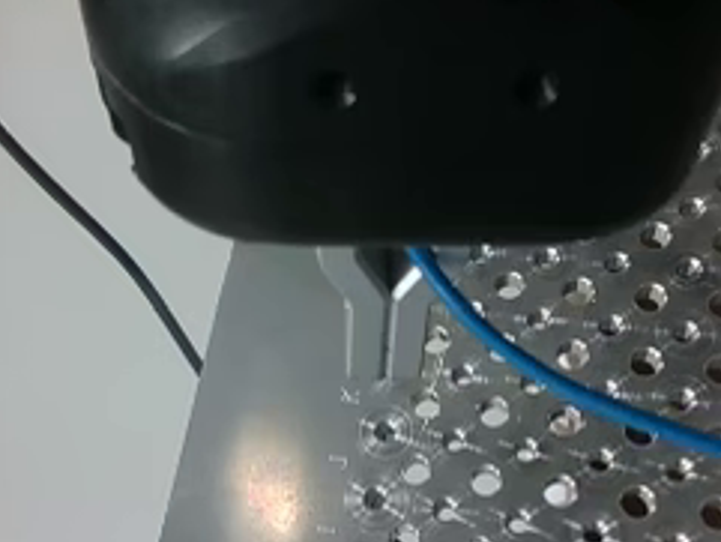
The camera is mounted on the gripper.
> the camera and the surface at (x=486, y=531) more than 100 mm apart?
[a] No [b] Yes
[b]
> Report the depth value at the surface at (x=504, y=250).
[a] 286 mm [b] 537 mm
[a]
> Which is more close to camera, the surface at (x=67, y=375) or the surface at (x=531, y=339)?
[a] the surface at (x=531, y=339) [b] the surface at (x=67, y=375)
[a]
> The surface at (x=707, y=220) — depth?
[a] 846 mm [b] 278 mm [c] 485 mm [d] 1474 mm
[b]
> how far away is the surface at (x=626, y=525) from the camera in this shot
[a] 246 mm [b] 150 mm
[a]
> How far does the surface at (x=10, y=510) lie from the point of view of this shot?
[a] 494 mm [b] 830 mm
[b]
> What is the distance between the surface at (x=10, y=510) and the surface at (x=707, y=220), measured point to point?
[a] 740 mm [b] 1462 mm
[a]
